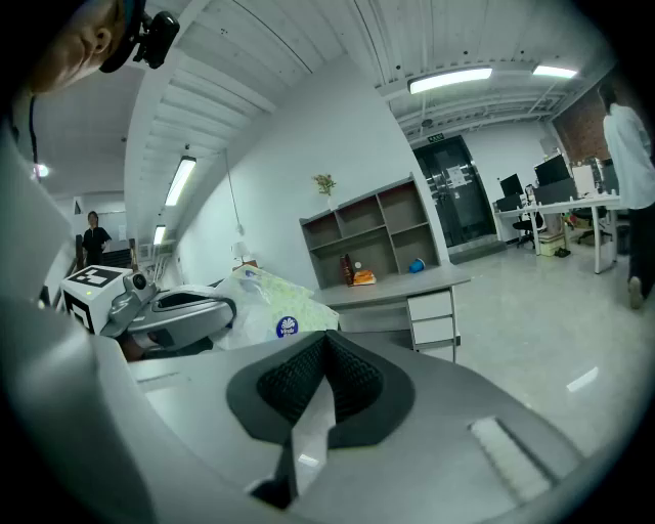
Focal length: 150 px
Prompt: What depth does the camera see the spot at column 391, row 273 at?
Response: Seen from the camera, the spot at column 391, row 273 lies at a depth of 106.5 cm.

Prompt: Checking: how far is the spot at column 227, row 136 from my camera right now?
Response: The range from the camera to the spot at column 227, row 136 is 157.6 cm.

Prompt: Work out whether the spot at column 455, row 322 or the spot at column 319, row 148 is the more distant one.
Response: In terms of distance to the camera, between the spot at column 455, row 322 and the spot at column 319, row 148 the larger belongs to the spot at column 319, row 148.

